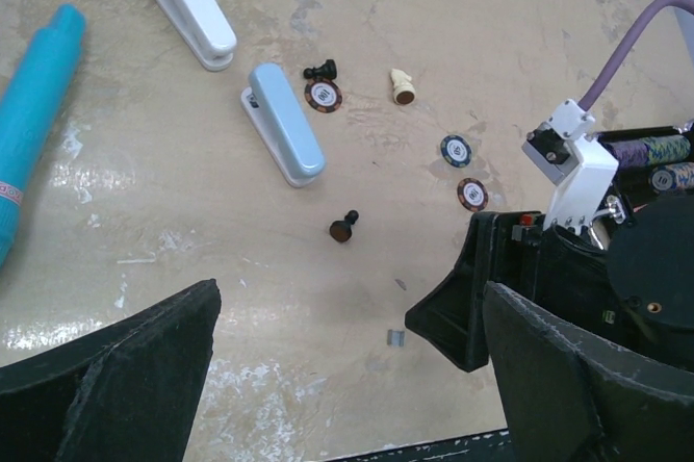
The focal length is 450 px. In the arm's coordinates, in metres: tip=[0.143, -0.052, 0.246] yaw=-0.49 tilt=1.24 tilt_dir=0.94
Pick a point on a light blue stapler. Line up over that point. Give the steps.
Light blue stapler: pixel (285, 123)
Going straight down, the gripper lands at: (242, 347)
Error right in the picture: about 0.009 m
Error up in the picture: about 0.179 m
Picture right, in the arm's axes = (cos(yaw), sin(yaw)) = (cos(-0.49), sin(-0.49)) = (0.882, -0.471)
Picture up, in the arm's axes = (-sin(yaw), cos(yaw)) = (0.471, 0.882)
Move = error right * picture right + error up * picture up = 0.009 * (0.882, -0.471) + 0.179 * (0.471, 0.882) = (0.092, 0.154) m
Target = tip + move = (0.143, -0.052) + (0.092, 0.154) = (0.235, 0.102) m
Length of the move = sqrt(0.092^2 + 0.154^2) = 0.179 m
Lined up to begin with (within 0.02 m)? 0.179 >= 0.02, so no
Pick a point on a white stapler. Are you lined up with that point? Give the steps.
White stapler: pixel (193, 11)
Going straight down, the gripper lands at: (242, 347)
Error right in the picture: about -0.079 m
Error up in the picture: about 0.266 m
Picture right, in the arm's axes = (cos(yaw), sin(yaw)) = (cos(-0.49), sin(-0.49)) = (0.882, -0.471)
Picture up, in the arm's axes = (-sin(yaw), cos(yaw)) = (0.471, 0.882)
Move = error right * picture right + error up * picture up = -0.079 * (0.882, -0.471) + 0.266 * (0.471, 0.882) = (0.056, 0.272) m
Target = tip + move = (0.143, -0.052) + (0.056, 0.272) = (0.199, 0.220) m
Length of the move = sqrt(0.056^2 + 0.272^2) = 0.278 m
Lined up (within 0.02 m)? 0.278 >= 0.02, so no
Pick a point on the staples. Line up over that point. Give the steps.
Staples: pixel (396, 338)
Going straight down, the gripper lands at: (242, 347)
Error right in the picture: about 0.137 m
Error up in the picture: about 0.013 m
Picture right, in the arm's axes = (cos(yaw), sin(yaw)) = (cos(-0.49), sin(-0.49)) = (0.882, -0.471)
Picture up, in the arm's axes = (-sin(yaw), cos(yaw)) = (0.471, 0.882)
Move = error right * picture right + error up * picture up = 0.137 * (0.882, -0.471) + 0.013 * (0.471, 0.882) = (0.127, -0.053) m
Target = tip + move = (0.143, -0.052) + (0.127, -0.053) = (0.270, -0.105) m
Length of the move = sqrt(0.127^2 + (-0.053)^2) = 0.138 m
Lined up to begin with (within 0.02 m)? 0.138 >= 0.02, so no
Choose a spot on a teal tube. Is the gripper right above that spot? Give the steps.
Teal tube: pixel (4, 164)
Going straight down, the gripper lands at: (242, 347)
Error right in the picture: about -0.172 m
Error up in the picture: about 0.106 m
Picture right, in the arm's axes = (cos(yaw), sin(yaw)) = (cos(-0.49), sin(-0.49)) = (0.882, -0.471)
Picture up, in the arm's axes = (-sin(yaw), cos(yaw)) = (0.471, 0.882)
Move = error right * picture right + error up * picture up = -0.172 * (0.882, -0.471) + 0.106 * (0.471, 0.882) = (-0.102, 0.175) m
Target = tip + move = (0.143, -0.052) + (-0.102, 0.175) = (0.041, 0.123) m
Length of the move = sqrt((-0.102)^2 + 0.175^2) = 0.203 m
Lined up (within 0.02 m)? 0.203 >= 0.02, so no
